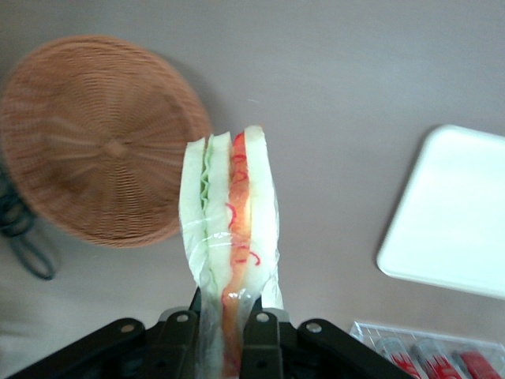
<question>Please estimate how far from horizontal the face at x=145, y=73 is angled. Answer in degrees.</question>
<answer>Roughly 58 degrees</answer>
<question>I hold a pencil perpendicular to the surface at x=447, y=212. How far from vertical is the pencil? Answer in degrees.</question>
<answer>Roughly 1 degree</answer>
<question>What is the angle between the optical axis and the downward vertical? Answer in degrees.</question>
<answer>Roughly 20 degrees</answer>
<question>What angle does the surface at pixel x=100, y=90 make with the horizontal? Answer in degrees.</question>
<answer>Roughly 1 degree</answer>
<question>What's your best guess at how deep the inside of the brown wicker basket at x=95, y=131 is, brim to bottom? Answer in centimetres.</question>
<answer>Roughly 4.2 cm</answer>
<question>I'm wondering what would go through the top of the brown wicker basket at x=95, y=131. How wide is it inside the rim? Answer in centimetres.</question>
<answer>Roughly 27.3 cm</answer>
